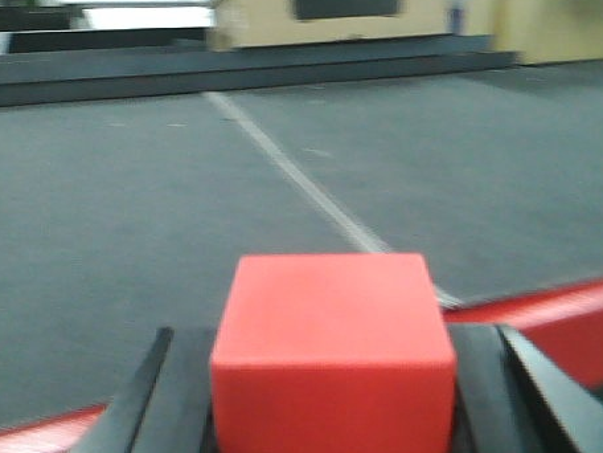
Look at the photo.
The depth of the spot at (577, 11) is 1.596m.
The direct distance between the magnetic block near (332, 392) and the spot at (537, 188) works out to 0.835m.
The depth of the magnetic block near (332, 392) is 0.088m.
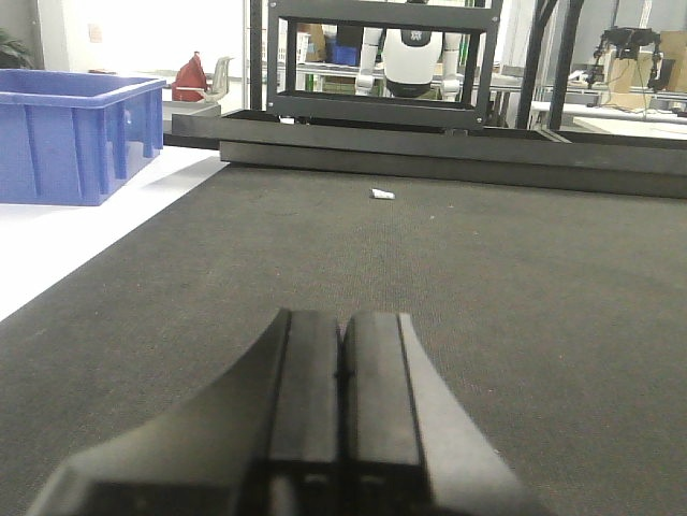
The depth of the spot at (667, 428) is 0.334m.
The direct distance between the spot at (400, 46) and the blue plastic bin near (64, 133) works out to 1.989m.
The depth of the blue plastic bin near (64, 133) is 0.760m.
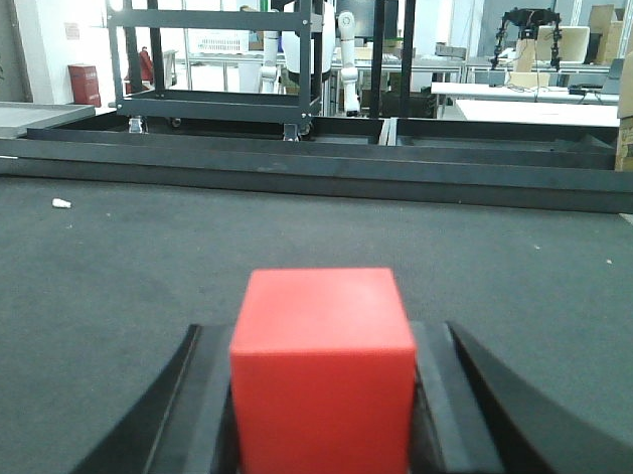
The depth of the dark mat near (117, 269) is 0.685m.
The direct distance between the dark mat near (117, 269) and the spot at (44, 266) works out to 0.101m.
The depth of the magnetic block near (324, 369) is 0.099m.
